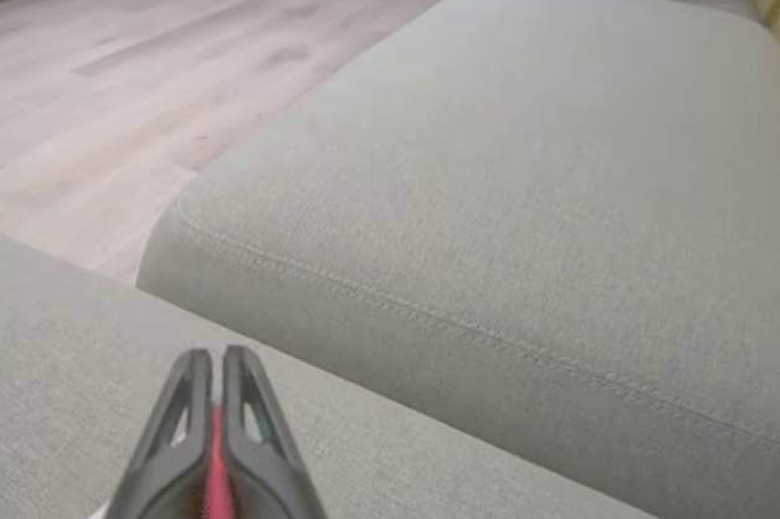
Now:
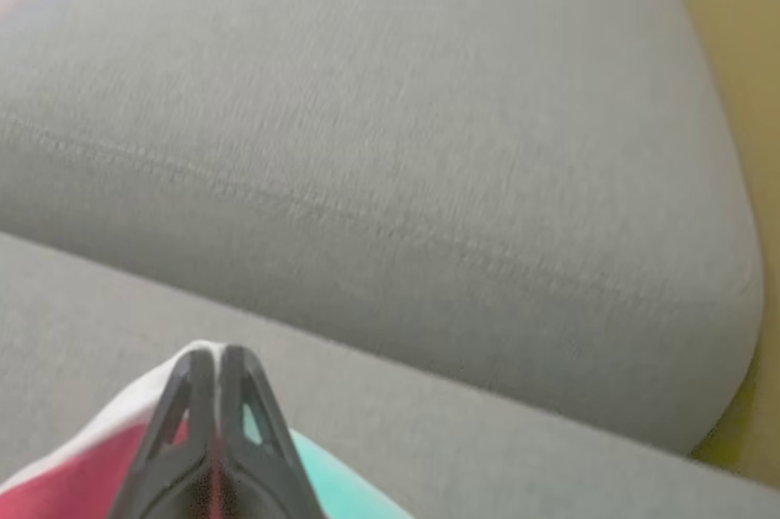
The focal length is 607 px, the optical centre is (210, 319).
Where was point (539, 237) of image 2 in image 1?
[675, 377]
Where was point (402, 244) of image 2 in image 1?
[546, 369]
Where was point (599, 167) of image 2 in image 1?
[735, 322]
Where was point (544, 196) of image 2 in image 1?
[680, 342]
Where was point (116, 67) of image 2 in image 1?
[307, 205]
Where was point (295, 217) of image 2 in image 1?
[451, 337]
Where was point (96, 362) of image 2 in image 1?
[302, 423]
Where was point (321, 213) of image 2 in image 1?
[474, 336]
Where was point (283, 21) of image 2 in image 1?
[447, 178]
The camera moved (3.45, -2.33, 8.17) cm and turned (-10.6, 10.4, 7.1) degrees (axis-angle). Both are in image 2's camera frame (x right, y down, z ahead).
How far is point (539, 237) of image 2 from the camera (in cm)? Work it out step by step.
Same point in image 1: (675, 377)
Lens distortion: too large to triangulate
Depth by eye ≈ 32.9 cm
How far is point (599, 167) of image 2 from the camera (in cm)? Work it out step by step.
Same point in image 1: (735, 322)
Lens distortion: too large to triangulate
Depth by eye ≈ 35.0 cm
